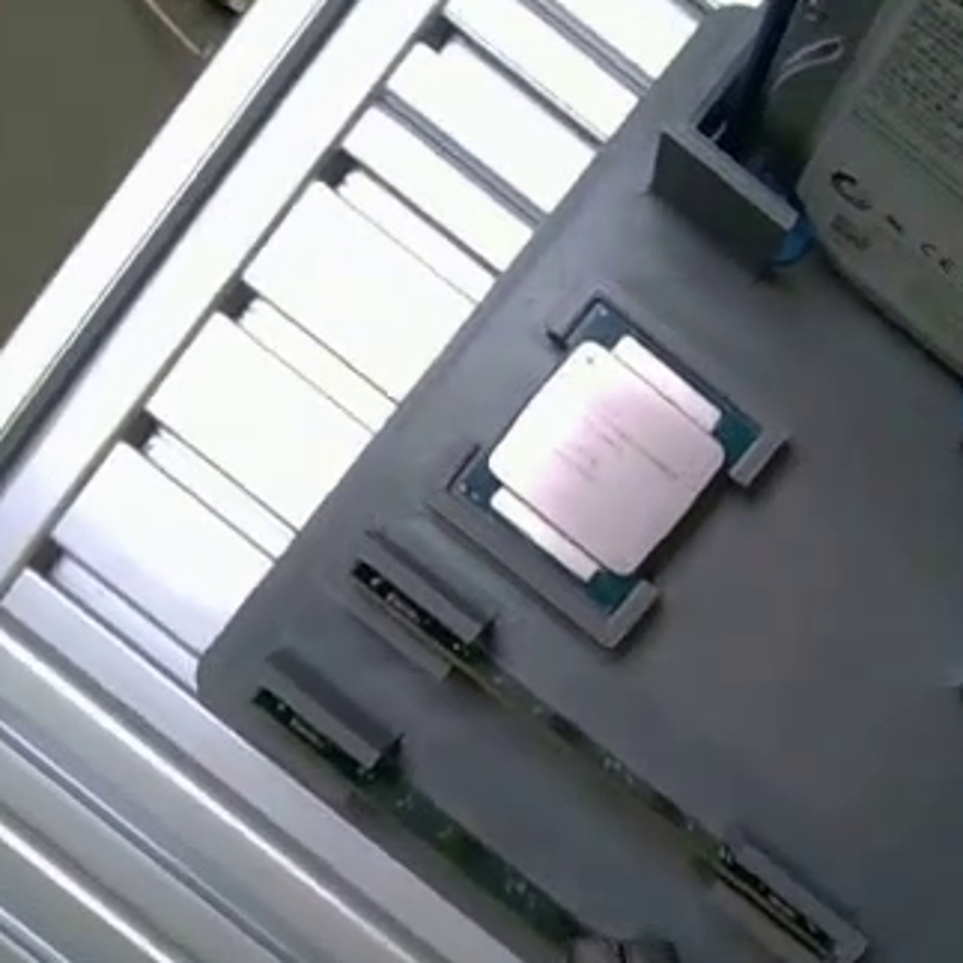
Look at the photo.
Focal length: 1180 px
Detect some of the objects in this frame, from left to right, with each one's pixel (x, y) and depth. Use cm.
1. gray plastic block: [317, 705], 26.2 cm
2. green circuit board: [383, 788], 26.9 cm
3. gray plastic block: [401, 585], 25.7 cm
4. gray plastic block: [493, 538], 26.8 cm
5. gray plastic block: [564, 329], 26.4 cm
6. gray plastic block: [699, 180], 24.4 cm

